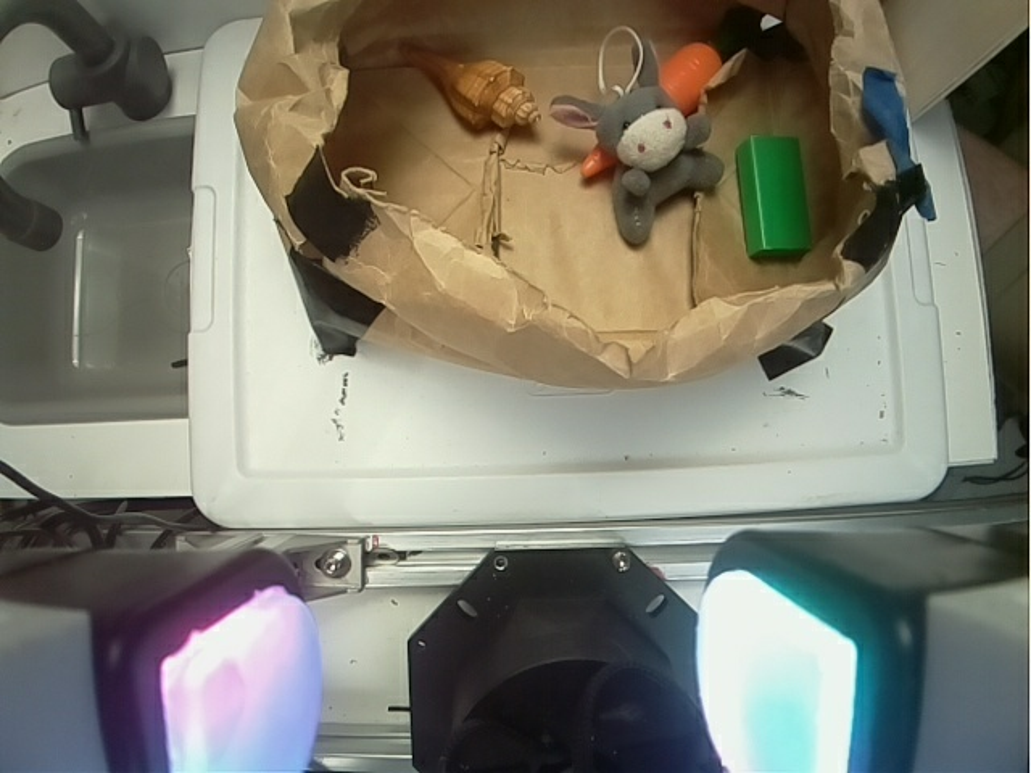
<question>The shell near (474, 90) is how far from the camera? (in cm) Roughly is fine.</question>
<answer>26 cm</answer>
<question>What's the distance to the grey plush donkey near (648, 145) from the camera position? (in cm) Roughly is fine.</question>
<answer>23 cm</answer>
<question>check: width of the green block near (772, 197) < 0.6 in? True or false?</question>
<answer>False</answer>
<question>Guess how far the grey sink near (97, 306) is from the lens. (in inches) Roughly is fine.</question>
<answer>14 in</answer>
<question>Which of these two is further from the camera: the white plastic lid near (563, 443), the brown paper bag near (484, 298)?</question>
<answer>The white plastic lid</answer>
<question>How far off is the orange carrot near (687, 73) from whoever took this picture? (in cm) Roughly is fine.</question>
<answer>26 cm</answer>
